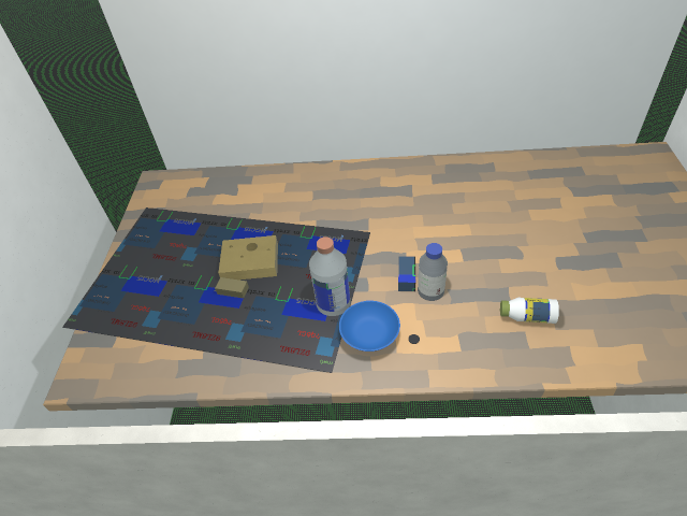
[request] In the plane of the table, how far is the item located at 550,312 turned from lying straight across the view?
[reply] 7°
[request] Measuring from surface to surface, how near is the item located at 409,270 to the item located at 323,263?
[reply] 0.099m
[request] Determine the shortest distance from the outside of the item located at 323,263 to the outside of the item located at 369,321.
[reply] 0.014m
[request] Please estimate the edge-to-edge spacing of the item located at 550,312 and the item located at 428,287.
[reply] 0.109m
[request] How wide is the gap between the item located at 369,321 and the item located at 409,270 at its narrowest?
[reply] 0.060m
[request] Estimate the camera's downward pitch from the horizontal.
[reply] 47°
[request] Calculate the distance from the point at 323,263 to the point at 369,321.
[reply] 0.159m
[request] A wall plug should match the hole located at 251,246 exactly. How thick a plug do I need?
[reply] 0.025m
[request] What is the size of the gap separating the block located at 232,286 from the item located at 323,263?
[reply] 0.150m
